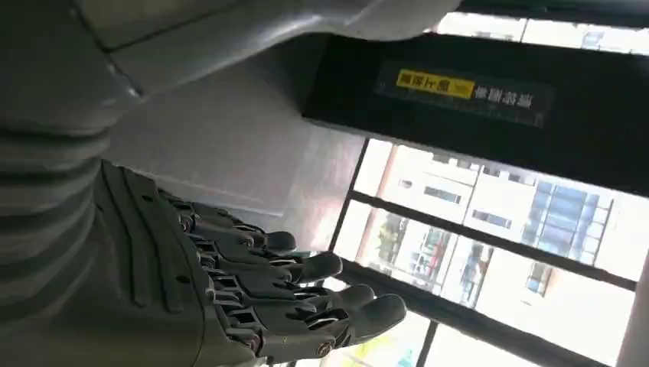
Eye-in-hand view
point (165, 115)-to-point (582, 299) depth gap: 178.4cm.
